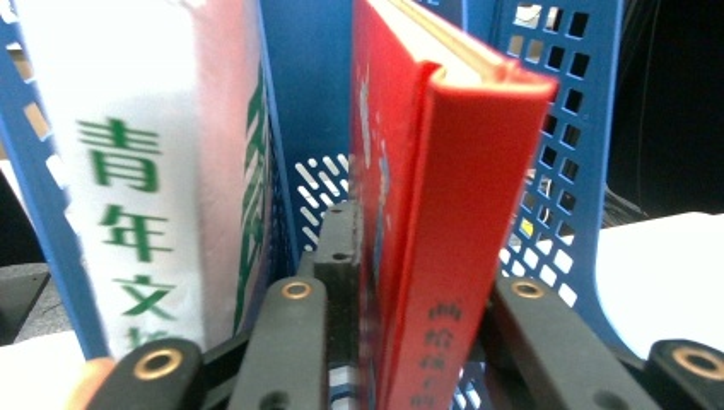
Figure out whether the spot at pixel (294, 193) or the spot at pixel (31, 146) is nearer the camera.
The spot at pixel (31, 146).

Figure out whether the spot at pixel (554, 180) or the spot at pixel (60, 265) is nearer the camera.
The spot at pixel (60, 265).

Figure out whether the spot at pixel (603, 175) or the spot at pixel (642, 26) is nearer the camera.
The spot at pixel (603, 175).

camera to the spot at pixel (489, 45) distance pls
10.0 in.

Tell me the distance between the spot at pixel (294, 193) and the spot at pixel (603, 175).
7.8 in.

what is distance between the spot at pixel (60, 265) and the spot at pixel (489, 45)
10.5 in.

